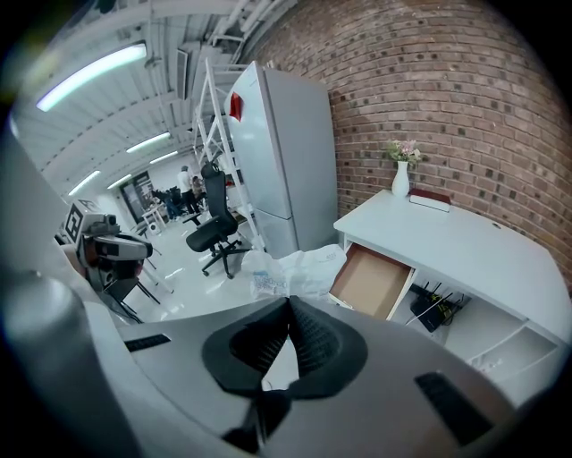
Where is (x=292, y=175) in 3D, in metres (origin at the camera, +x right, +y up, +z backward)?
(0.029, 0.298, -0.751)

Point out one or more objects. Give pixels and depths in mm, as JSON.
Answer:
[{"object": "vase", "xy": [401, 178], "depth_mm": 634}]

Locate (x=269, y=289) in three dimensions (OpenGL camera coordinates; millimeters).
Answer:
(-16, -55, -113)

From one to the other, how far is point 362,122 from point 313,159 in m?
0.463

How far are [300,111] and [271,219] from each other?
0.740 m

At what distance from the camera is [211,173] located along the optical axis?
1.328m

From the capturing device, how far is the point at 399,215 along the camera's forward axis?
0.538 m

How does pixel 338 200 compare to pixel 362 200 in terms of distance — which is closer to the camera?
pixel 362 200

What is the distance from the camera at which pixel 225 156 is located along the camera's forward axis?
120.7cm

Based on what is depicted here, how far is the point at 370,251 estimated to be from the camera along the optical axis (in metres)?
0.635

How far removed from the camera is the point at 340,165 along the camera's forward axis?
3.362 feet

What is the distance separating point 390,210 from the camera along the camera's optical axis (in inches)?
22.93

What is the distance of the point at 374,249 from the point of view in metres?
0.501

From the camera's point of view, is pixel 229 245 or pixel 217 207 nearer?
pixel 217 207

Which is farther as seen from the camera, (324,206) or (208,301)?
(208,301)

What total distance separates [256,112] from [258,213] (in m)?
0.753

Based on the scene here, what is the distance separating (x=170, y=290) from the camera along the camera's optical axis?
1.287m

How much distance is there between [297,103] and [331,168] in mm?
514
